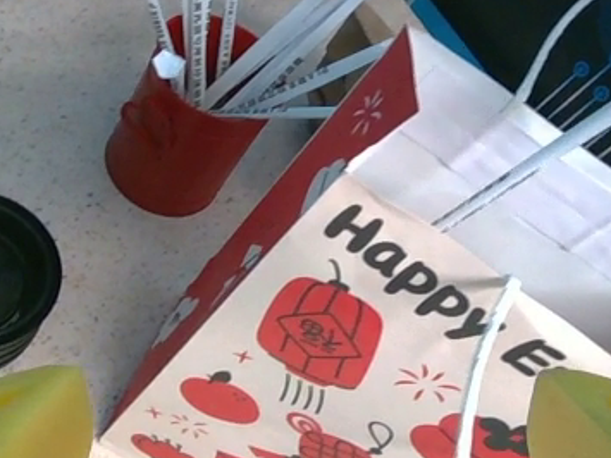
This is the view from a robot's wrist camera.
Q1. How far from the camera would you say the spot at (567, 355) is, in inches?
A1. 8.8 inches.

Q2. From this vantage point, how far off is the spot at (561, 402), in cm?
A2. 8.5 centimetres.

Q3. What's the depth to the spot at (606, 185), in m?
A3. 0.303 metres.

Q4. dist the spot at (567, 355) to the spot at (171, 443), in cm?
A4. 22.3 centimetres.

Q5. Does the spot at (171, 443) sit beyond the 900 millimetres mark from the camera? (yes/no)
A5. No.

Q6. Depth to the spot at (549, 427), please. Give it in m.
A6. 0.091 metres.

